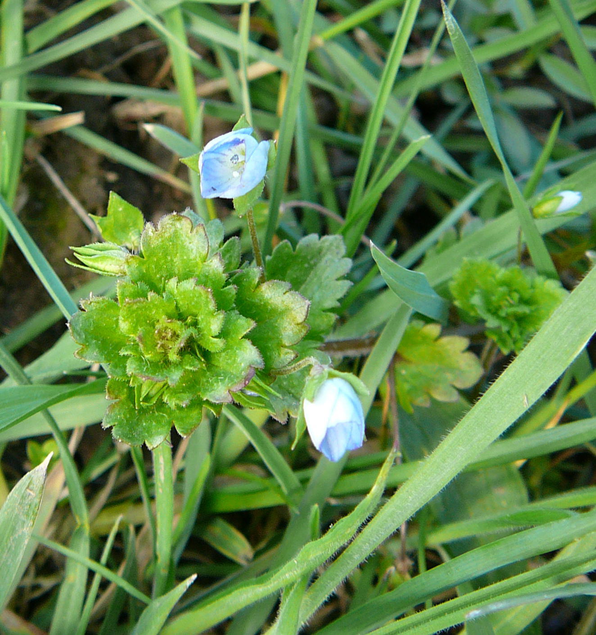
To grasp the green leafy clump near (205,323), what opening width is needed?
3.0 cm
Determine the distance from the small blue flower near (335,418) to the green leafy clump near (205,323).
1.8 cm
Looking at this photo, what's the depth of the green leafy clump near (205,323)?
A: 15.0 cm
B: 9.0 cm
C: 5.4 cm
B
